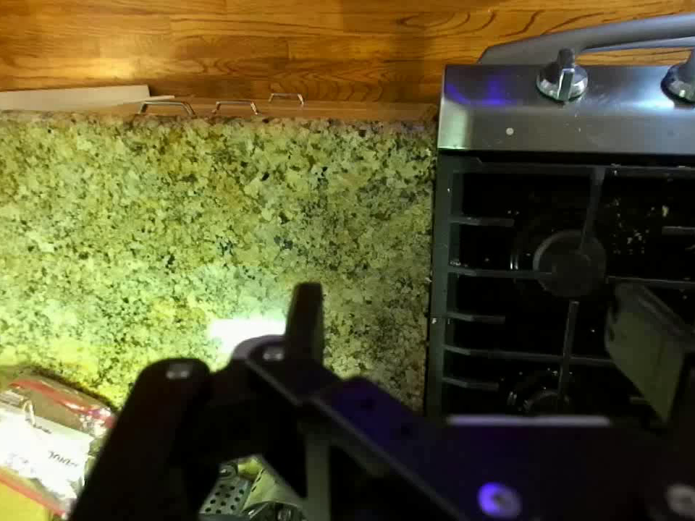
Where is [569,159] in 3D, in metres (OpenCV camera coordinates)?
(0.234, -0.107, 0.552)

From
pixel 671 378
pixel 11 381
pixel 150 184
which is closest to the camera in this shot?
pixel 671 378

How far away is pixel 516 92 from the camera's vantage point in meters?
0.56

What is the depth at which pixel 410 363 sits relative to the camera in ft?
2.24

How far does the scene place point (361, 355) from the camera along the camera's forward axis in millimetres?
692

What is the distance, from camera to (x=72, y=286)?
2.434 ft

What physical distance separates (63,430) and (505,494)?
81.8 cm

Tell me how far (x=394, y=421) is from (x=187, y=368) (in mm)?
46

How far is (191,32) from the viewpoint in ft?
4.75

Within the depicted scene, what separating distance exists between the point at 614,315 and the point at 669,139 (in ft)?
1.50

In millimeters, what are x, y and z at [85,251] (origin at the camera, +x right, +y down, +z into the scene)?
(-347, -12, 721)

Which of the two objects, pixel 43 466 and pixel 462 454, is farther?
pixel 43 466

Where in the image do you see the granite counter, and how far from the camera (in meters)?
(193,218), 0.677 meters

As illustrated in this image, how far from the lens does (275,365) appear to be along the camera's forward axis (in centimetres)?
11.2

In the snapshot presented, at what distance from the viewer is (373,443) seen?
8.2 centimetres

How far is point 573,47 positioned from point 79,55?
4.602 ft

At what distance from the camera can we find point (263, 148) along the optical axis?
63.2 cm

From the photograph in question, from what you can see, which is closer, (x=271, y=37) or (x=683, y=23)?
(x=683, y=23)
